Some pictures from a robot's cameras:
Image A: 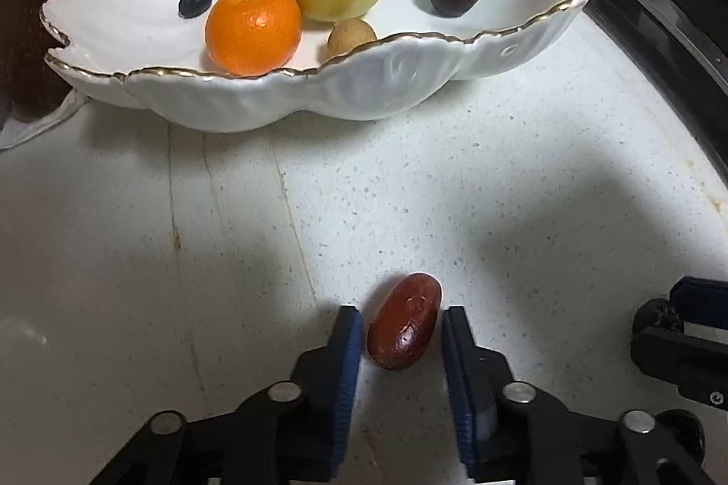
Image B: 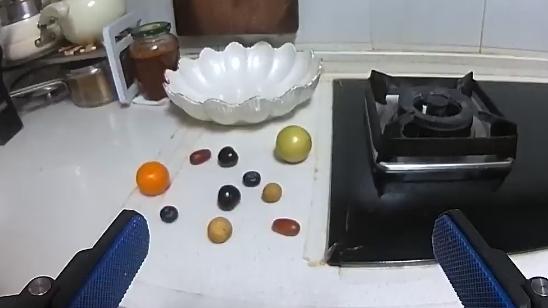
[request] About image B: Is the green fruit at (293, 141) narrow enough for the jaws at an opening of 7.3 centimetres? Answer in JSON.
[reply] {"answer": true}
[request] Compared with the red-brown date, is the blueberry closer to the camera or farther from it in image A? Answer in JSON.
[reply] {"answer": "farther"}
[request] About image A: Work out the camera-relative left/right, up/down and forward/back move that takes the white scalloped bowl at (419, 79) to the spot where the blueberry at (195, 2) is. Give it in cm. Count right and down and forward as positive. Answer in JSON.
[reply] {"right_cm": -12.5, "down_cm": -8.6, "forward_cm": 7.9}
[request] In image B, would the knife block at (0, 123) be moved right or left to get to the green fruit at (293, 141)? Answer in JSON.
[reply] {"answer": "right"}
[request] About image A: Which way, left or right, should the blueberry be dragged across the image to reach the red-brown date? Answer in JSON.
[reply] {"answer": "right"}
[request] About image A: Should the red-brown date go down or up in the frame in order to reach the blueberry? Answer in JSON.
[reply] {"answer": "up"}
